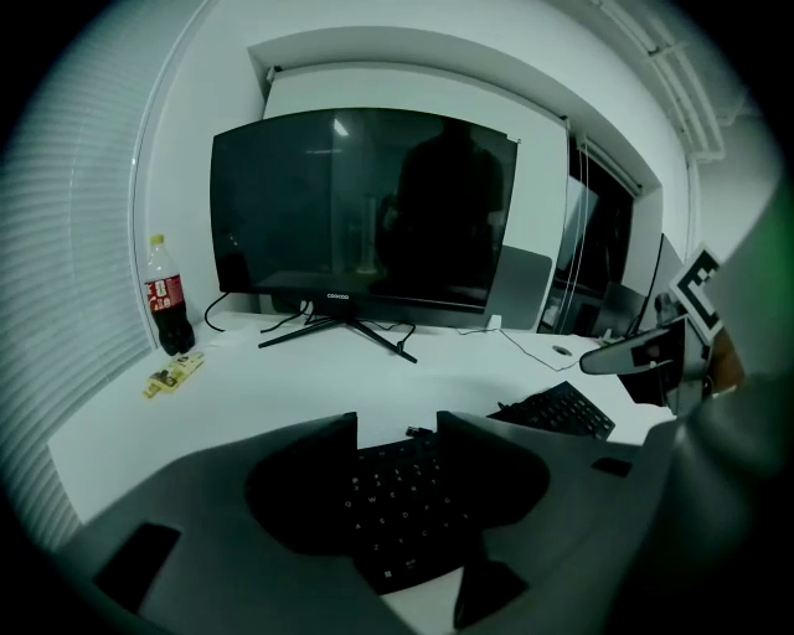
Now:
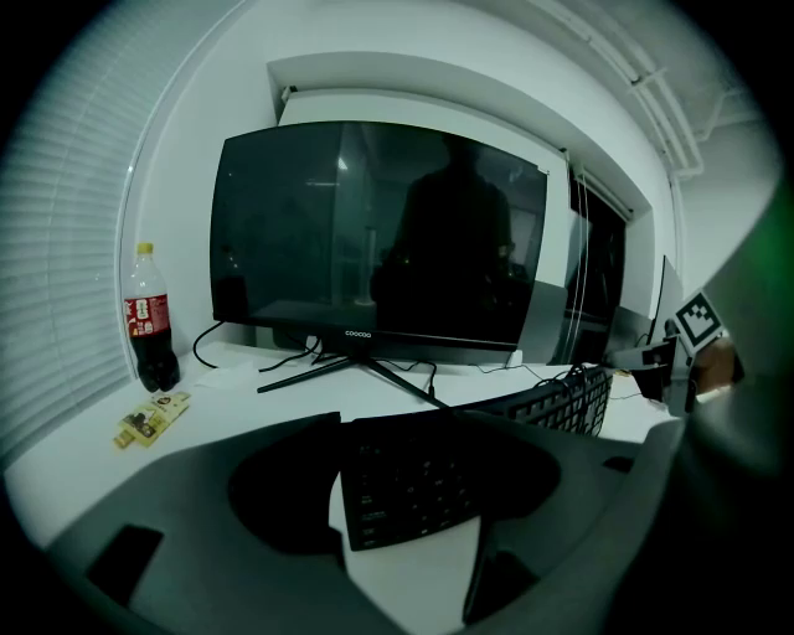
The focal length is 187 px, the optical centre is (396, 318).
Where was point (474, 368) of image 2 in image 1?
[452, 330]
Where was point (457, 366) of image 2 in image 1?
[435, 327]
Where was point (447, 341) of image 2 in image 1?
[416, 303]
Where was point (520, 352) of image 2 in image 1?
[499, 317]
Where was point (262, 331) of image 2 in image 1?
[264, 298]
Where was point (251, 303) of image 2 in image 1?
[252, 275]
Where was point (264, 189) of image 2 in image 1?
[254, 176]
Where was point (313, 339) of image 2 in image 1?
[304, 303]
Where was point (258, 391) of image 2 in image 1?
[259, 346]
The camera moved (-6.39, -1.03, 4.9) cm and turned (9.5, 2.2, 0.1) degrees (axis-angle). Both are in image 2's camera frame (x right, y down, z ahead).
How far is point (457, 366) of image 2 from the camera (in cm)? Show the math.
Same point in image 1: (435, 327)
Lens distortion: small
Without the rotation = (435, 327) rotated by (-9.5, -2.2, -0.1) degrees = (428, 358)
Shift in x = 428 - 457 = -29 px
Pixels from centre = 428 - 396 = 32 px
Depth = (focal length * move right - pixels from centre * move ahead) / shift = (187 * (-6.39) - 32 * 4.9) / (-29) = (-1194.93 - 156.8) / (-29) = -1351.73 / (-29) = 46.6 cm
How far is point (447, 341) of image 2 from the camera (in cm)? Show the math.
Same point in image 1: (416, 303)
Lens distortion: small
Without the rotation = (416, 303) rotated by (-9.5, -2.2, -0.1) degrees = (409, 334)
Shift in x = 409 - 447 = -38 px
Pixels from centre = 409 - 396 = 13 px
Depth = (focal length * move right - pixels from centre * move ahead) / shift = (187 * (-6.39) - 13 * 4.9) / (-38) = (-1194.93 - 63.7) / (-38) = -1258.63 / (-38) = 33.1 cm
